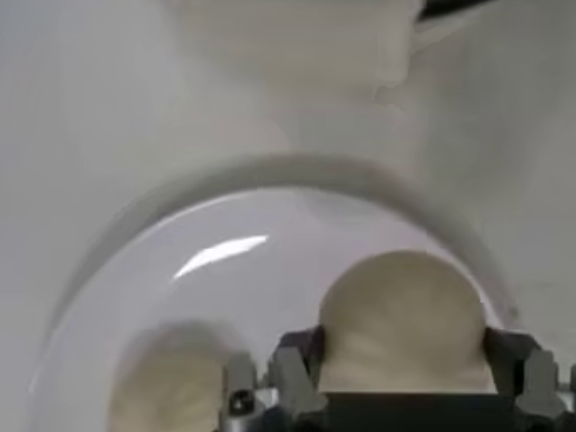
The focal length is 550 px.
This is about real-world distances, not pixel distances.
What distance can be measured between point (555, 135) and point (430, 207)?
0.119m

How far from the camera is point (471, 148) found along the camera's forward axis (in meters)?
0.412

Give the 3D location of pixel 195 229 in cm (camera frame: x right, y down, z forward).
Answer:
(-6.3, 0.9, 40.5)

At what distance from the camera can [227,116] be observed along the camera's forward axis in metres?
0.415

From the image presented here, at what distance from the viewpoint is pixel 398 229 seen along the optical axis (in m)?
0.408

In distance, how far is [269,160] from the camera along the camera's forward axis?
412 millimetres

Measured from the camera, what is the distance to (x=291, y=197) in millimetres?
408

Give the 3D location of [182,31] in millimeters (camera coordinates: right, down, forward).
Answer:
(-75, -135, 418)

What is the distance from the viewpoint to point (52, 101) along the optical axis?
0.418 m

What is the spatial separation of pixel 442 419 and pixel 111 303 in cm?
30.6

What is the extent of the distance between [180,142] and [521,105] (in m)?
0.263

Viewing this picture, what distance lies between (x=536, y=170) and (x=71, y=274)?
35.4 cm

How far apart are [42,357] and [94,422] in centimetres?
5.7

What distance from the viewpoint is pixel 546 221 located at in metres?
0.409

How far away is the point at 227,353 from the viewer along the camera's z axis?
40.6cm

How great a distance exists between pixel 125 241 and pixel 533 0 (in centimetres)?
36.5

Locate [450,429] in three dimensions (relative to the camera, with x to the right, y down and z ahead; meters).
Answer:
(0.044, 0.058, 0.143)

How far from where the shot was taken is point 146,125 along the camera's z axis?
0.416m
